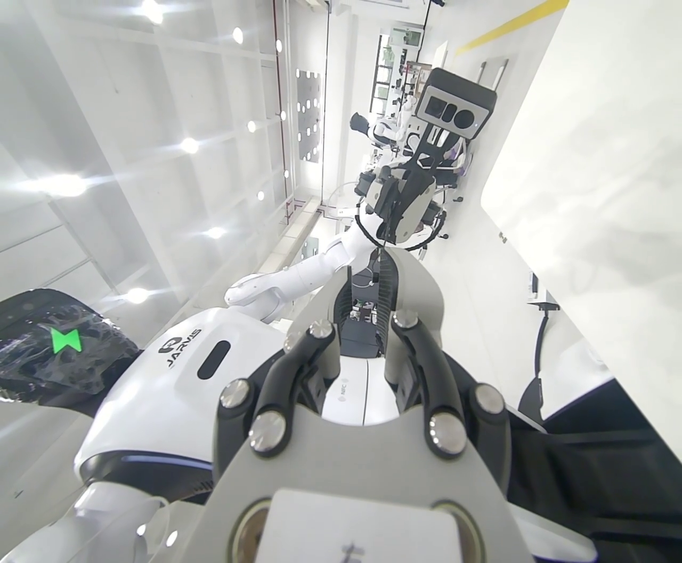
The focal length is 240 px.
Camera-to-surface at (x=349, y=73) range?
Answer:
~6.24 meters.
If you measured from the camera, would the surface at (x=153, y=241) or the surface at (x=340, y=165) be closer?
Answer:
The surface at (x=153, y=241).
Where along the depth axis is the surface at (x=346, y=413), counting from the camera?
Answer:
~0.38 meters.
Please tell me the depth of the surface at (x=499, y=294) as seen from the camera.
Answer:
~1.67 meters.
